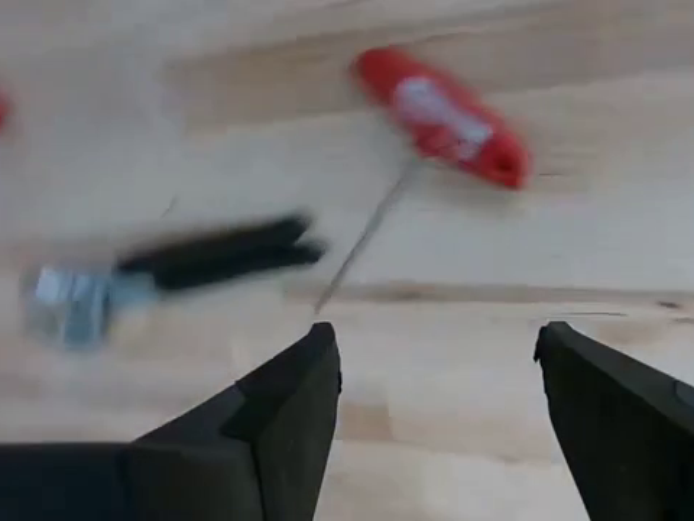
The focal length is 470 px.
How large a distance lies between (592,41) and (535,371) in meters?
0.14

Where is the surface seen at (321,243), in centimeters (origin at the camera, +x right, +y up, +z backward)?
(-1.1, 0.8, -22.2)

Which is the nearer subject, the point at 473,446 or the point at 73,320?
the point at 473,446

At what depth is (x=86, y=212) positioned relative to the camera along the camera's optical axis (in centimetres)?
26.9

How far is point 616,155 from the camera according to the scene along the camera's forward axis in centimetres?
16.1

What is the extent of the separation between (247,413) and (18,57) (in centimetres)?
25.8

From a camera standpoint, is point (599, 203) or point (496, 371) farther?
point (496, 371)

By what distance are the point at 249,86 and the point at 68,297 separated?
171mm

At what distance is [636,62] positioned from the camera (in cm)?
14.8

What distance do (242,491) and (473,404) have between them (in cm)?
19.2

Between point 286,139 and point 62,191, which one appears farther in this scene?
point 62,191

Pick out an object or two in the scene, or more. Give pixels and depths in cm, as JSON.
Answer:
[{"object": "pliers", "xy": [172, 268], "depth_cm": 24.8}]

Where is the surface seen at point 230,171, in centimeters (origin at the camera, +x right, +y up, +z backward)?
(-5.3, 4.1, -22.5)

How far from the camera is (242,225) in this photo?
9.21 inches

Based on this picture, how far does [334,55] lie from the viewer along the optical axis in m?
0.19

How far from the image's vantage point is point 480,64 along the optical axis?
167mm

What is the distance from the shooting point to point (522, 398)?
21.6 cm

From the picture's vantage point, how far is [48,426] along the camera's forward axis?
37.2 centimetres
